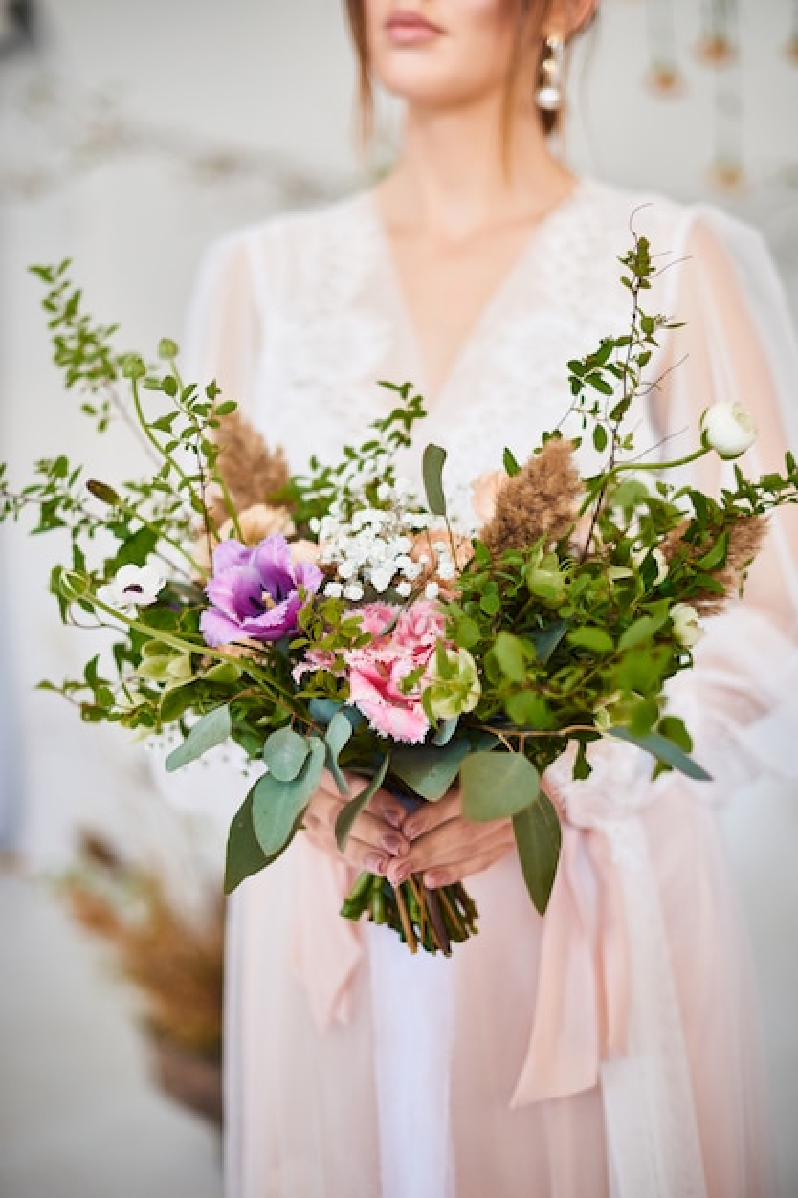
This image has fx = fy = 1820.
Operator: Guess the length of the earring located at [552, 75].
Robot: 0.06 meters
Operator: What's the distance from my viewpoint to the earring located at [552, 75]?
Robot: 1.40 meters
